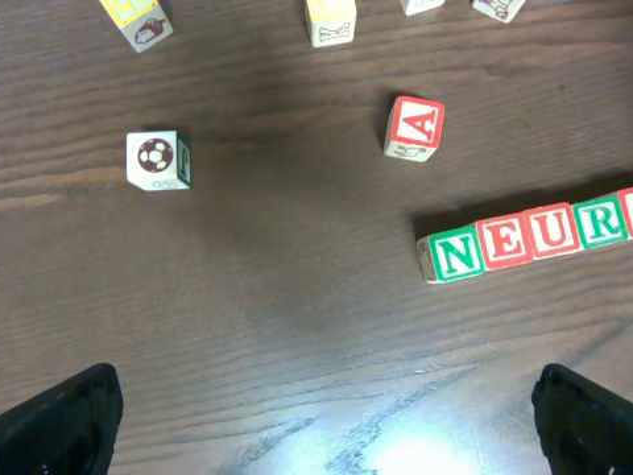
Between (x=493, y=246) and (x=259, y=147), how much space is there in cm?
16.2

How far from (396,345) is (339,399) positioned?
0.050 m

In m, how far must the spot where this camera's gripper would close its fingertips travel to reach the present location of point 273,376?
0.187

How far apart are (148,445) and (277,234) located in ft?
0.509

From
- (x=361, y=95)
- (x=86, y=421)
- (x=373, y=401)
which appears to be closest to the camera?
(x=86, y=421)

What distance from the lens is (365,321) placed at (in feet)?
0.905

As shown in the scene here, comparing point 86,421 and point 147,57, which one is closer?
point 86,421

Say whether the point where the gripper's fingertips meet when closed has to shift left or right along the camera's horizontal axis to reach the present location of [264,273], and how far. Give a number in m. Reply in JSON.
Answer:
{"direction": "left", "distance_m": 0.034}

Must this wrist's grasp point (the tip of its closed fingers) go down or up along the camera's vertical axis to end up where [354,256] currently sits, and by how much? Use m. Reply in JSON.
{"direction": "up", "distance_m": 0.021}

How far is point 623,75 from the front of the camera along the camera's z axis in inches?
11.61

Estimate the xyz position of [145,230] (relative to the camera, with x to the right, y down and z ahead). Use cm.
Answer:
(-11.2, -0.5, 28.3)

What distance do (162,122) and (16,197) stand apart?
0.356 ft

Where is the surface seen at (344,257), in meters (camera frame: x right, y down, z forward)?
(0.019, 0.013, 0.281)

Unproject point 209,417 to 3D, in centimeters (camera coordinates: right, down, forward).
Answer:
(-6.8, 11.3, 27.0)

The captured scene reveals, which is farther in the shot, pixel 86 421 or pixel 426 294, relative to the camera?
pixel 426 294

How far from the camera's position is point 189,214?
0.284m

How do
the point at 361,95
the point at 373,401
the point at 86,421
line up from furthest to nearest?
the point at 361,95
the point at 373,401
the point at 86,421

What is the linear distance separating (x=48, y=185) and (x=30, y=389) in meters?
0.132

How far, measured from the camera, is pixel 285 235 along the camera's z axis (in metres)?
0.282

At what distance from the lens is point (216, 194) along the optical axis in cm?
28.5

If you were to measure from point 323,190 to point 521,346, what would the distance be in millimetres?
164

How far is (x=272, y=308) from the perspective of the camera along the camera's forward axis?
277 millimetres

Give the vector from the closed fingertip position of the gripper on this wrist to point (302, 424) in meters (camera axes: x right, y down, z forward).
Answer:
(-0.009, 0.084, 0.174)

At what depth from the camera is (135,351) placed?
27.4 centimetres

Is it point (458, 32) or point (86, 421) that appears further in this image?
point (458, 32)

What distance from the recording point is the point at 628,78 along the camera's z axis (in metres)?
0.295

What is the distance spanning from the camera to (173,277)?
27.9 centimetres
